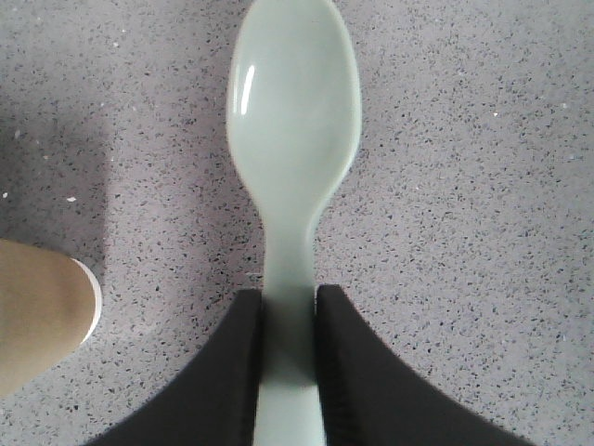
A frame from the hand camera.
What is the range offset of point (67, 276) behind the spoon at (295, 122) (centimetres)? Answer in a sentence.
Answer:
Relative to the spoon at (295, 122), point (67, 276) is further back by 10.3 cm.
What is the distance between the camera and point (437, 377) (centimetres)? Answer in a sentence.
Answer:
The camera's distance to point (437, 377) comes out to 27.2 cm.
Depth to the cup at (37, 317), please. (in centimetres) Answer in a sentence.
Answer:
The camera sees the cup at (37, 317) at a depth of 18.9 cm.
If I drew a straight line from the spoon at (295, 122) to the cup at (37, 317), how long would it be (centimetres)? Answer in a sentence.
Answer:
As the crow flies, the spoon at (295, 122) to the cup at (37, 317) is 13.9 cm.
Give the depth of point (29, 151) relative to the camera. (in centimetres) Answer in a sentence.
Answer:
Seen from the camera, point (29, 151) lies at a depth of 28.8 cm.
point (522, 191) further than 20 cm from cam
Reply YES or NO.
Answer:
YES
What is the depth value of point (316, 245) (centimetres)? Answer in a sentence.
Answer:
The z-distance from the camera to point (316, 245) is 28.2 cm.
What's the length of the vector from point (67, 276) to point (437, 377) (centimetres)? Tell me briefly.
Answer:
Straight-line distance, point (67, 276) to point (437, 377): 21.4 cm.
